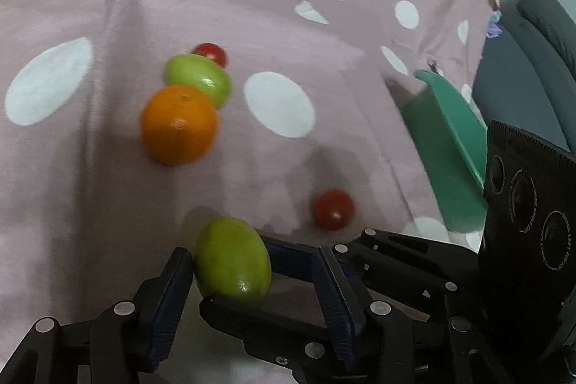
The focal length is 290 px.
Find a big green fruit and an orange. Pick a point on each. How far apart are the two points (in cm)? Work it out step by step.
Big green fruit: at (232, 257), depth: about 11.3 cm
Orange: at (180, 117), depth: about 14.0 cm
Gap in the image plane: about 6.9 cm
Depth gap = 14.0 - 11.3 = 2.7 cm
Distance = sqrt(gap in the image plane^2 + depth gap^2) = sqrt(6.9^2 + 2.7^2) = 7.4 cm
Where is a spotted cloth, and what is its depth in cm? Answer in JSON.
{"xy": [36, 23], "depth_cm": 14.9}
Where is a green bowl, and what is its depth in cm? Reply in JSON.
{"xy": [450, 138], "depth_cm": 21.6}
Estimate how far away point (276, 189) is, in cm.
19.6
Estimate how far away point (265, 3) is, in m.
0.311
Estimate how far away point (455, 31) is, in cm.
50.0
